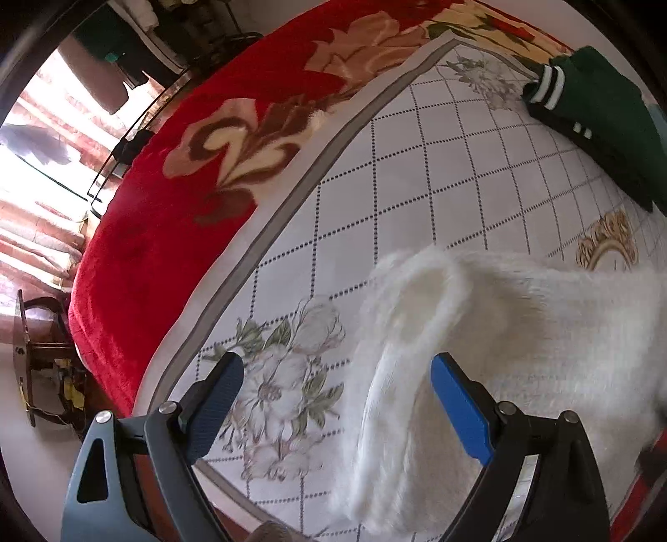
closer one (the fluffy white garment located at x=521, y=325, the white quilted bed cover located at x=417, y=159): the fluffy white garment
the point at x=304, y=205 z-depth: 23.6 cm
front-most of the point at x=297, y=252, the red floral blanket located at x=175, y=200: the point at x=297, y=252
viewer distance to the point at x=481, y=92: 25.1 cm
